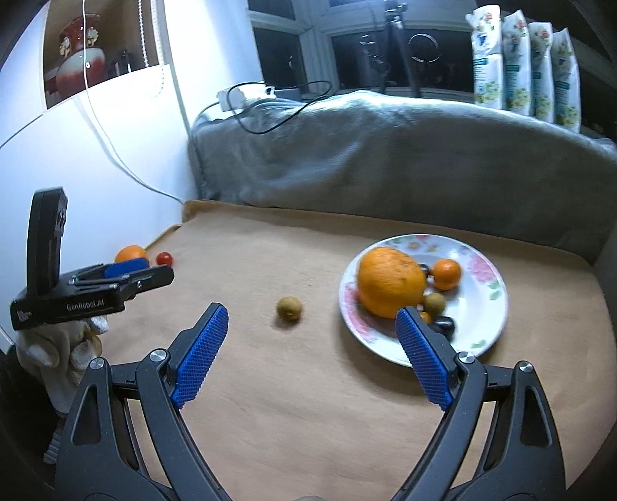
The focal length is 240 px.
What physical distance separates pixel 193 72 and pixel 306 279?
550mm

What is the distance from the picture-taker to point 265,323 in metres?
0.256

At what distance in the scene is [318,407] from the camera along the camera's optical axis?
0.167 meters

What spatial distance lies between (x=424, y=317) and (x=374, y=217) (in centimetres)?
18.5

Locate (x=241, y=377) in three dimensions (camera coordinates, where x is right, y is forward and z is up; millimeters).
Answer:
(-67, 201, -132)

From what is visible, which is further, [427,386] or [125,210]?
[125,210]

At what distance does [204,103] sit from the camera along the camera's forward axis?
1.555ft

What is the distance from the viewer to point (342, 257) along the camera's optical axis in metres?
0.322

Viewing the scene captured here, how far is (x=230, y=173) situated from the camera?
464 mm

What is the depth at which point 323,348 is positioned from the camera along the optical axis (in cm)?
21.8

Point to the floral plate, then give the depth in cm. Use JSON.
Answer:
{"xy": [486, 308], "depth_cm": 18.5}

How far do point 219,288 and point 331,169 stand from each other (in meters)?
0.231

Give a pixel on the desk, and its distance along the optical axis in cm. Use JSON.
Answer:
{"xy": [309, 405], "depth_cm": 17.1}

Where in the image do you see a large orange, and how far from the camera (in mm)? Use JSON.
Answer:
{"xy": [390, 287], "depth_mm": 196}

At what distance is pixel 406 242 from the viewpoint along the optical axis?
0.284 meters

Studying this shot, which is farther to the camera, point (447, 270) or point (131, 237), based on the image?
point (131, 237)

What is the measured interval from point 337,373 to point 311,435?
6.4 centimetres

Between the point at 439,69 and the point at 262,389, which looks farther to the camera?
the point at 439,69

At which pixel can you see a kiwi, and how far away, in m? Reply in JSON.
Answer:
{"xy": [289, 308], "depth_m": 0.242}

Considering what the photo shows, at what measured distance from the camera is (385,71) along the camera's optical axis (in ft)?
1.046

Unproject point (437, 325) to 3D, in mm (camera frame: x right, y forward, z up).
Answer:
(117, 186, -75)
